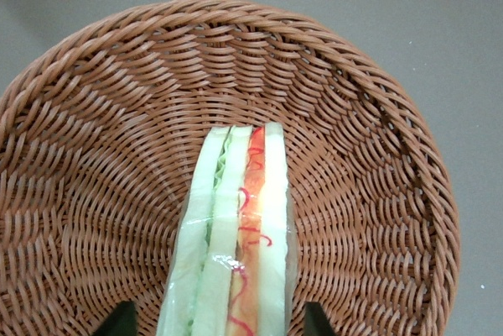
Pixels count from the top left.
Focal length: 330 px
(1) wrist camera: gripper needs up or down to point at the reddish-brown wicker basket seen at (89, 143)?
Solution: up
(2) For alignment with the reddish-brown wicker basket, is a rightward move of the end effector required?
Solution: nope
(3) Tool tip moves 5 cm along its heading. Still short of the reddish-brown wicker basket afterwards?
Solution: yep
